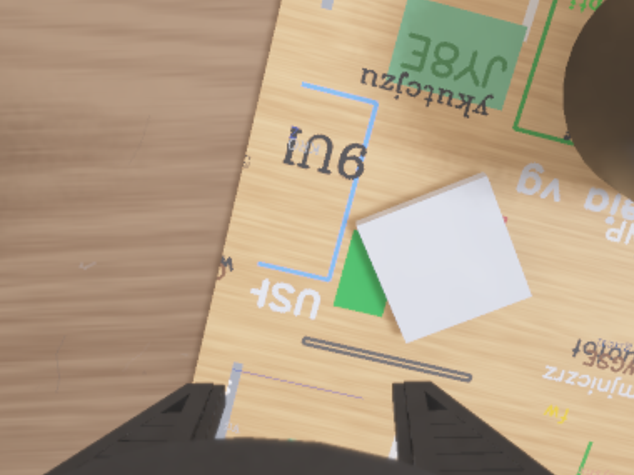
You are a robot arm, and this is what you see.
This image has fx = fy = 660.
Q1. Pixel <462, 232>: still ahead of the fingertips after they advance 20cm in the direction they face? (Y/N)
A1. N

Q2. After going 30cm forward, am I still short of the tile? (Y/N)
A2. N

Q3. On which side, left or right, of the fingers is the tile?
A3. The answer is right.

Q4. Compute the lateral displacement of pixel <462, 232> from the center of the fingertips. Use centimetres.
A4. Close to 5cm to the right.

